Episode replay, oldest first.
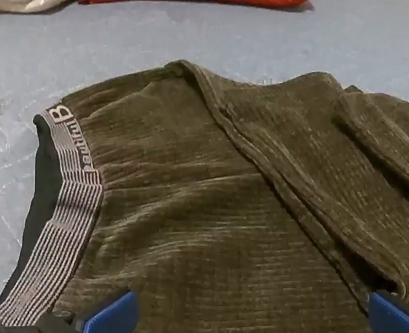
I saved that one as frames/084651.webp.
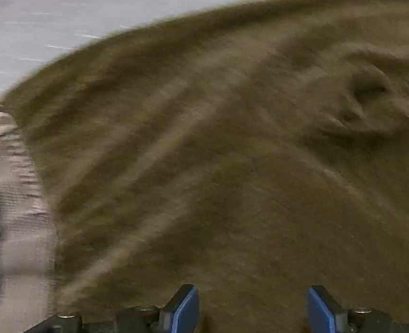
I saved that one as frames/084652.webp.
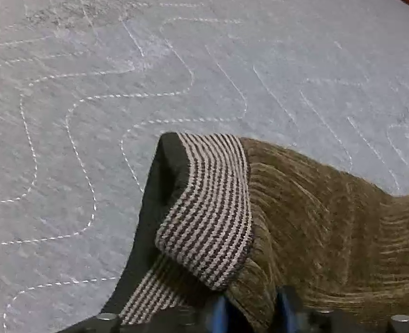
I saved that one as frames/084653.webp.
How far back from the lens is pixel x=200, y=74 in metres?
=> 0.323
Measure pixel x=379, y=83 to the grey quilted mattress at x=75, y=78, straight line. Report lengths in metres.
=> 0.340
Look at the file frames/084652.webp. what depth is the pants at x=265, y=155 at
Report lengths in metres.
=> 0.260
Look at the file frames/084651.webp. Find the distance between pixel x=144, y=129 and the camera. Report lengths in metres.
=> 0.382
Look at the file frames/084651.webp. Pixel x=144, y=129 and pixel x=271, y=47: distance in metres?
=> 0.326
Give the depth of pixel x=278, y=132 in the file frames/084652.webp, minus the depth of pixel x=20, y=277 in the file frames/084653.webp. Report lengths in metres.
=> 0.074
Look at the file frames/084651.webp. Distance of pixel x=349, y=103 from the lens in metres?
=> 0.359
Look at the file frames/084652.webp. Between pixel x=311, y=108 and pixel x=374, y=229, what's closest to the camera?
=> pixel x=374, y=229
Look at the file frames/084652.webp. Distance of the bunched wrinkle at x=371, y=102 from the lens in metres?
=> 0.272
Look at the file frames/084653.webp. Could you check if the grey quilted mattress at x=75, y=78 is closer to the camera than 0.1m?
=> No
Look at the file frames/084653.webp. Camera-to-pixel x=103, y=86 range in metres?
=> 0.292
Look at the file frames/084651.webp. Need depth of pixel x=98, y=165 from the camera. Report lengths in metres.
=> 0.344
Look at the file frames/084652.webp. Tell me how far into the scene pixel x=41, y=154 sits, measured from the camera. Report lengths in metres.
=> 0.268
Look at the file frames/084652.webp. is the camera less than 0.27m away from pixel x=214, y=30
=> No
